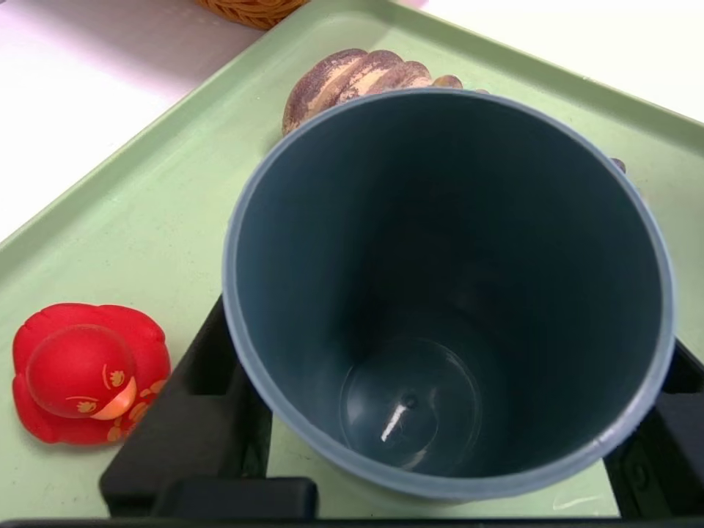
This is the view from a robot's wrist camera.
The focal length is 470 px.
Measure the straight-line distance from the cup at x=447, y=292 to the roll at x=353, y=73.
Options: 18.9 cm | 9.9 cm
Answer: 9.9 cm
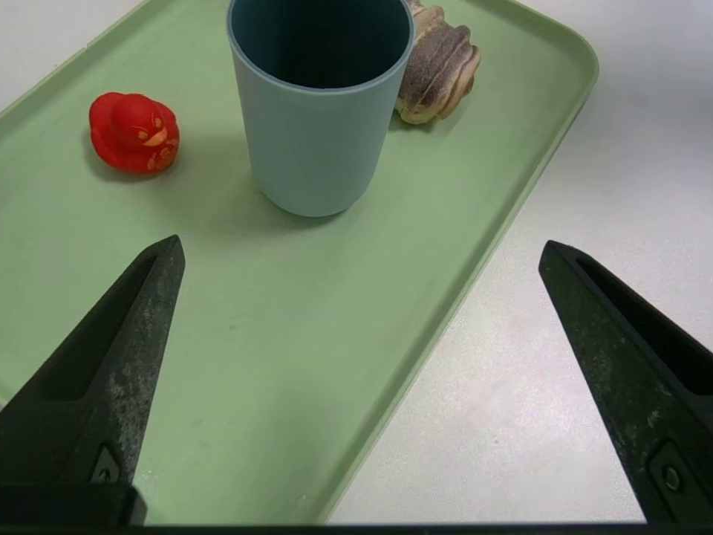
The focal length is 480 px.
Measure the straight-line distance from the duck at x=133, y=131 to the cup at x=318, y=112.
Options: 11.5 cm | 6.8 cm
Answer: 11.5 cm
